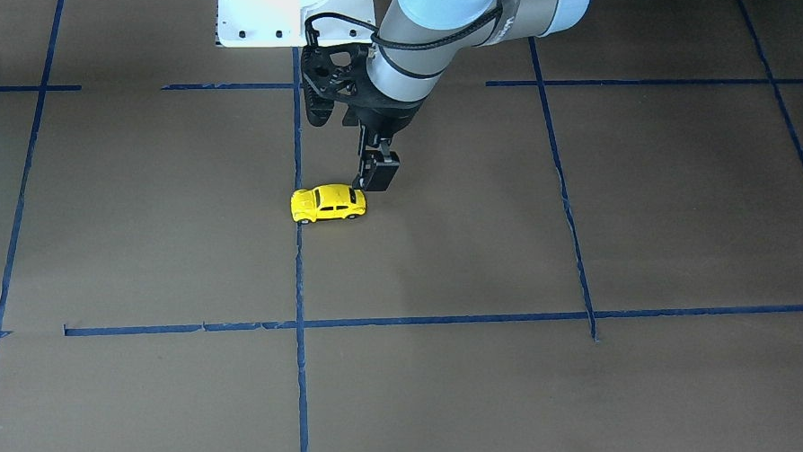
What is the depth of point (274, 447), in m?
0.770
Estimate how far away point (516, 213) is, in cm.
91.8
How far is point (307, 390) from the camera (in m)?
0.800
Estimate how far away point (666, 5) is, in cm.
110.6
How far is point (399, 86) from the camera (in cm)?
60.3
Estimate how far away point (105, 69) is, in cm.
99.3
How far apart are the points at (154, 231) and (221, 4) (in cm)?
42.8
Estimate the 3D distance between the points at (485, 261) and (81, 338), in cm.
56.1
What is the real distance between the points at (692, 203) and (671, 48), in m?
0.310
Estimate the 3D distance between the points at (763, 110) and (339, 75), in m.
0.801
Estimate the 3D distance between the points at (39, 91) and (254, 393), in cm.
59.0
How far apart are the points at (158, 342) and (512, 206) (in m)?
0.539
